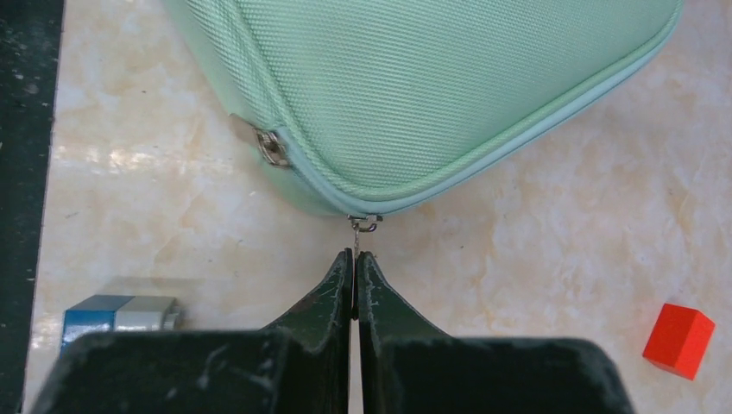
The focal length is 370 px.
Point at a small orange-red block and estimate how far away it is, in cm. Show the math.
Pixel: (679, 338)
Edge pixels: (666, 370), (692, 309)
Size in pixels = √((692 - 666)² + (370 - 309)²) = 66 px
Physical size ≈ 5.3 cm
Distance = focal length × physical size / size in pixels = 370 × 5.3 / 66 = 29.7 cm
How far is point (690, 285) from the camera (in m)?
0.323
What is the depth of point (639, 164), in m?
0.304
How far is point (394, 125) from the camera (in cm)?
13.6
